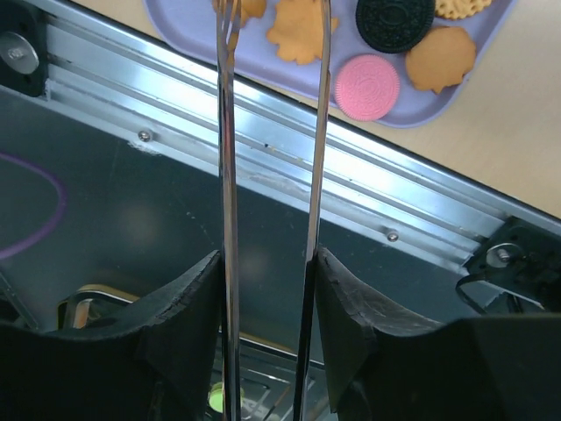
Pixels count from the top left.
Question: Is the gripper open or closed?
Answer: Open

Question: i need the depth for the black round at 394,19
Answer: ~20.7 centimetres

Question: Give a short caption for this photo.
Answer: Gripper over a tray of cookie-like items

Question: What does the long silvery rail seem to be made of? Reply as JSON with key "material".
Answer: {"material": "metal"}

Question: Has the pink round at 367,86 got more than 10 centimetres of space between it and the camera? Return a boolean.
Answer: true

